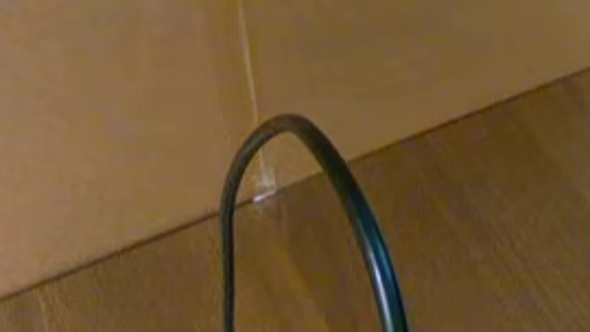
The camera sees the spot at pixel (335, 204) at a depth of 65.7 centimetres.
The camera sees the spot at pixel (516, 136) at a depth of 69.6 centimetres.
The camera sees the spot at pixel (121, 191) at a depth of 58.3 centimetres.
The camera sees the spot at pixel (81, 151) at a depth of 53.4 centimetres.
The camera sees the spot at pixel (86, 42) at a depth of 46.7 centimetres.
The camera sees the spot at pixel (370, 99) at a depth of 63.0 centimetres.
